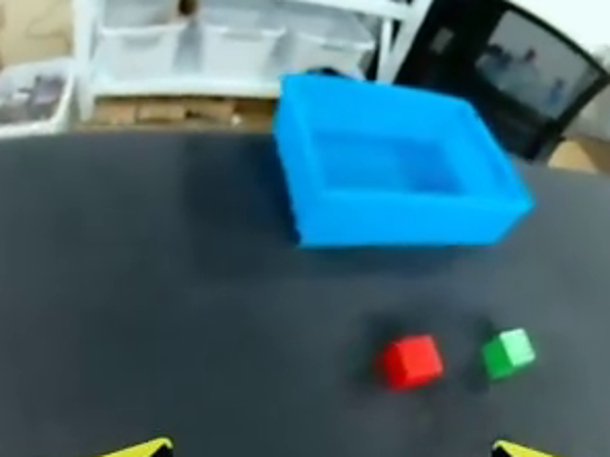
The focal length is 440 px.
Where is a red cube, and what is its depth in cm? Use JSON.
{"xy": [409, 361], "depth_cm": 30.5}
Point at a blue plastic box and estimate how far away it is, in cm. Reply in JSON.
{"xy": [396, 215], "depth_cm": 35.5}
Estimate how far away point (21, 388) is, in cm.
22.7
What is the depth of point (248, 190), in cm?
38.1
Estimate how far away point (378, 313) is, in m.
0.35
